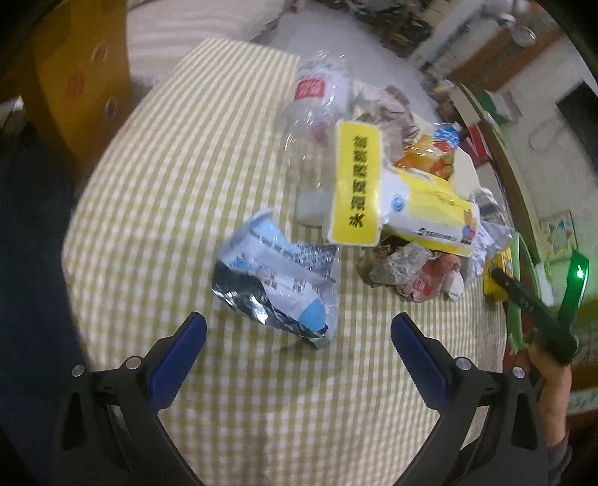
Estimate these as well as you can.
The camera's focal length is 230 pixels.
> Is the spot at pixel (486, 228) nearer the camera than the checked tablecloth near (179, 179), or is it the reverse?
Pretty sure it's the checked tablecloth near (179, 179).
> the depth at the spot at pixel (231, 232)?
The spot at pixel (231, 232) sits about 14.6 cm away.
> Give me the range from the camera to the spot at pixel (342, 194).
It's about 11.4 cm away.
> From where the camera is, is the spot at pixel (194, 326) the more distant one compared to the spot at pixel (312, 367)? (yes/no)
No.
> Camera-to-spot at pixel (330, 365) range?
Maybe 14.3 cm.
